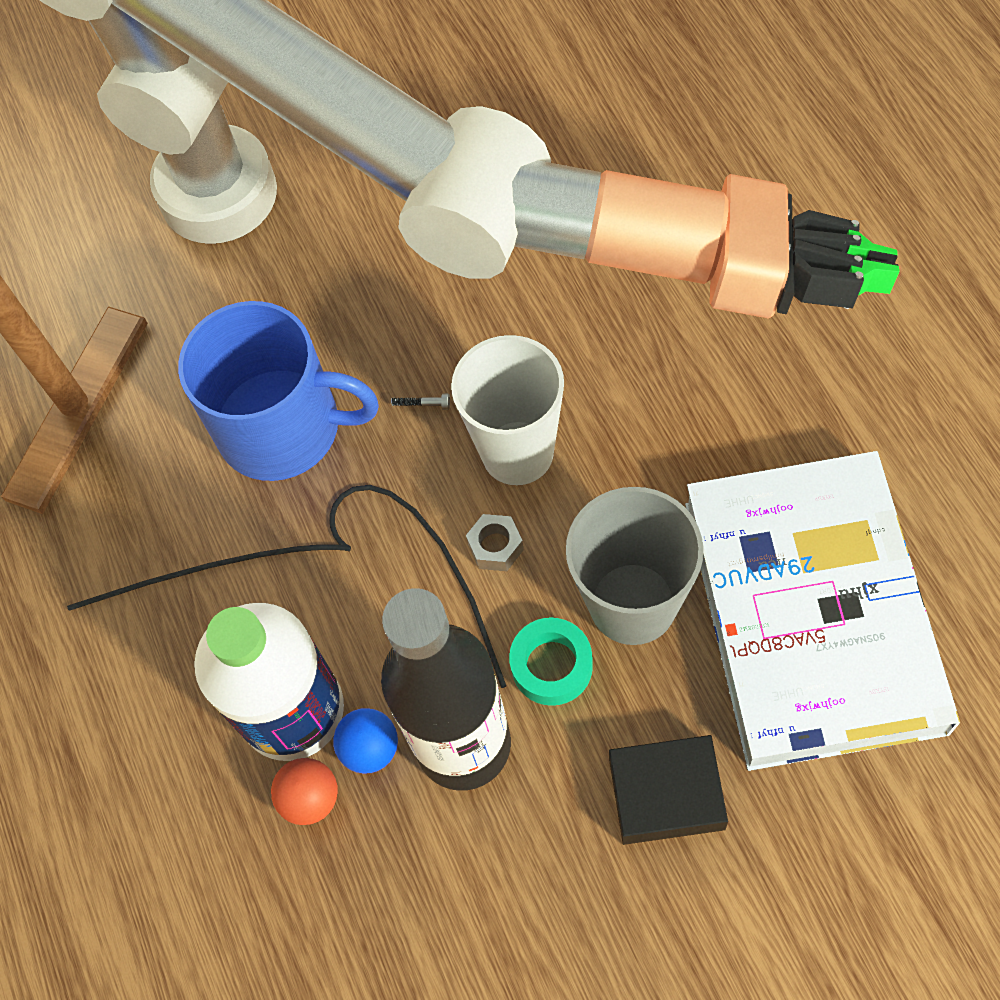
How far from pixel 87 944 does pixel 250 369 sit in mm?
390

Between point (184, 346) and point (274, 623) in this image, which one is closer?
point (274, 623)

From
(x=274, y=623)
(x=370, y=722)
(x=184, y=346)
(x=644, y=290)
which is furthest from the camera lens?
(x=644, y=290)

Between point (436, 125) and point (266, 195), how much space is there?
262 mm

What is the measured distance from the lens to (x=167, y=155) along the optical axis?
3.222ft

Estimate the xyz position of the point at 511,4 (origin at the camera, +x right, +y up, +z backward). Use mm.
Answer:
(9, 395, -1117)

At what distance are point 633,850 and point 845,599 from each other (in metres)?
0.200

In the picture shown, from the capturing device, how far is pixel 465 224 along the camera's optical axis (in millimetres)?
789

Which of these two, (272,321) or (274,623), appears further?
(272,321)

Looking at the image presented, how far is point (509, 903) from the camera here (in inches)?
32.68

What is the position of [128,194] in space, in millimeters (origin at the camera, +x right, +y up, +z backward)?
(-283, 233, -1068)

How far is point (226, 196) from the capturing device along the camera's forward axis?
101.7cm

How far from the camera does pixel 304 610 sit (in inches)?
36.10

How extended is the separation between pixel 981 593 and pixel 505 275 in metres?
0.394

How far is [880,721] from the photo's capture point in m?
0.827

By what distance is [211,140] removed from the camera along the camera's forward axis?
97.2 centimetres

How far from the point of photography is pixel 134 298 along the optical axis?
102.8 cm
